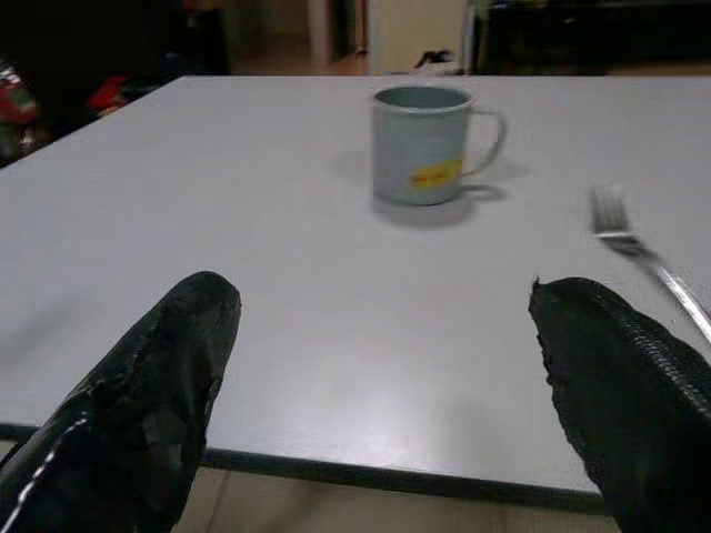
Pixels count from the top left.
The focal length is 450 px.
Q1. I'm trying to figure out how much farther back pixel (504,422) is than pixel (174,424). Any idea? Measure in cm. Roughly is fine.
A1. Roughly 12 cm.

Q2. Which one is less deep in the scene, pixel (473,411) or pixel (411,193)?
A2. Pixel (473,411).

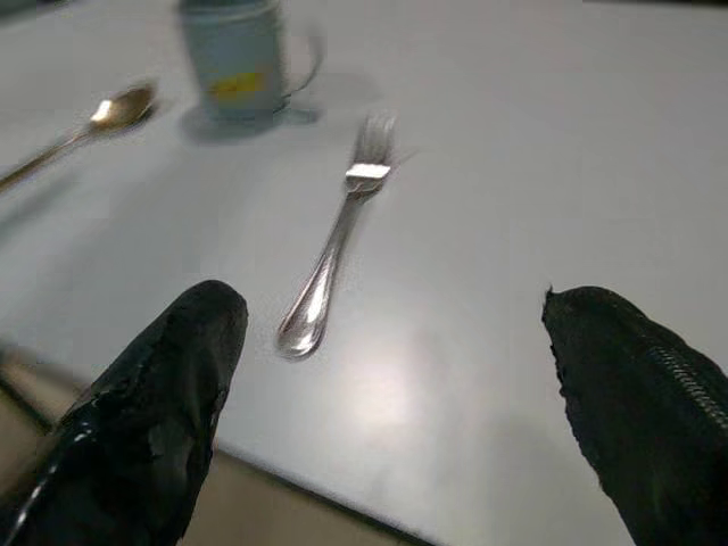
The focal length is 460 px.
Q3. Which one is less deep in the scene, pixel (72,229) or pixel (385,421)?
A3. Pixel (385,421).

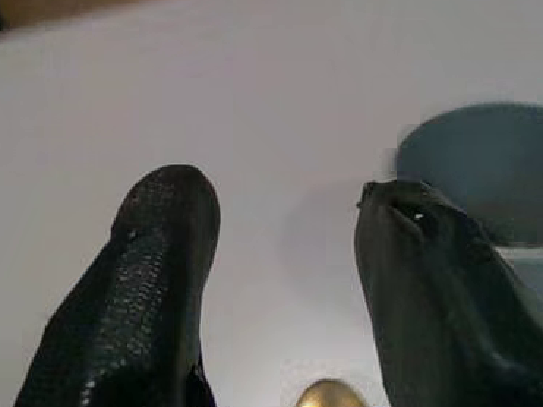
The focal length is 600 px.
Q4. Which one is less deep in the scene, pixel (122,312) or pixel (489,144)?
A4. Pixel (122,312).

